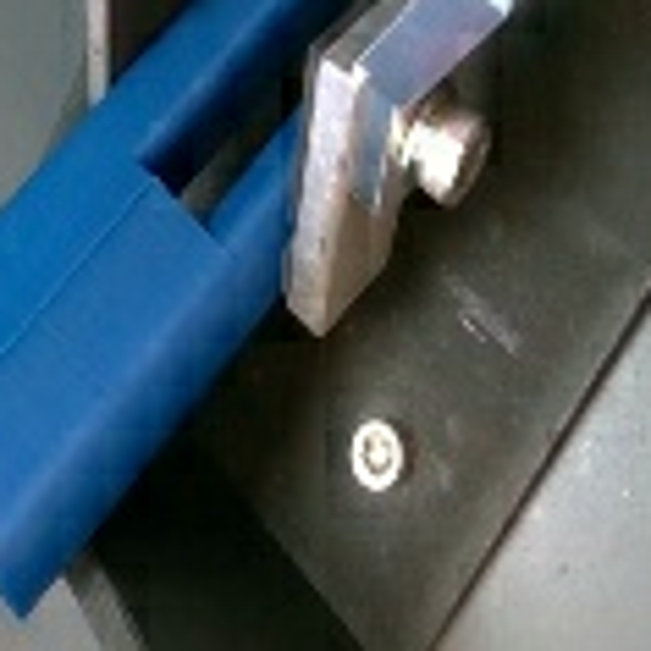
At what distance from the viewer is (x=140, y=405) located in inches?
4.87

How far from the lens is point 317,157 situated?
0.119 meters

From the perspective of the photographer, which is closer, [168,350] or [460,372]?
[168,350]

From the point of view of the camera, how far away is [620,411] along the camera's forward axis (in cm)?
15.7

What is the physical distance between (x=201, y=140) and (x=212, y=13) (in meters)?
0.017

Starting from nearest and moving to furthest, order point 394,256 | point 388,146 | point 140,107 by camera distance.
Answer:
point 388,146
point 140,107
point 394,256

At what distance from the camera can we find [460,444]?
15.9 cm

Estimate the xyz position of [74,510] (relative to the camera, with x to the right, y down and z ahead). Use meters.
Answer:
(-0.036, 0.020, 0.121)

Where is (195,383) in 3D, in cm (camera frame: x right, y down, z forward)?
(-2.0, 0.7, 13.1)

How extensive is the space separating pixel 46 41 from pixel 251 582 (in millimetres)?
117

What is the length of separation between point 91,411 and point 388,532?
0.211ft

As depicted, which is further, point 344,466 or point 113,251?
point 344,466

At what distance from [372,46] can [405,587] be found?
0.080 m

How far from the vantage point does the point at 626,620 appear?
15.5 centimetres

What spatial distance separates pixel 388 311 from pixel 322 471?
26 millimetres

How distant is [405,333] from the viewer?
0.536 feet

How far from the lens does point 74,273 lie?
4.97 inches

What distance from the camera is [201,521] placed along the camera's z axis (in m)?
0.157

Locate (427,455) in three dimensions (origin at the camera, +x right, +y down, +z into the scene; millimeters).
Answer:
(18, 18, 161)

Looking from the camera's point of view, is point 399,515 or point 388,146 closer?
point 388,146

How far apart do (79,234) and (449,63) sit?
58 mm

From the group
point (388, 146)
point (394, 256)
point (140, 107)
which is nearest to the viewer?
point (388, 146)

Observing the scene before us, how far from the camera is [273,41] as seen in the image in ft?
0.507
